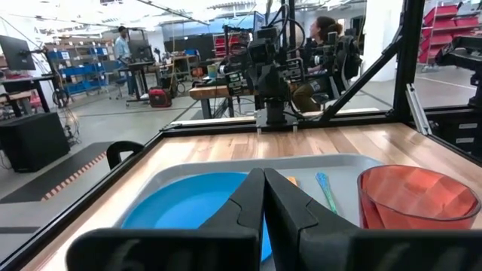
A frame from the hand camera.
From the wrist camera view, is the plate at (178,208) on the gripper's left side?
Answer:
Yes
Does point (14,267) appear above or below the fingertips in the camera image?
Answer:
Below
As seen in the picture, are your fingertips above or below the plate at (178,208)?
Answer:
Above
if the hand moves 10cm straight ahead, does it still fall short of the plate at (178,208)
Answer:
Yes
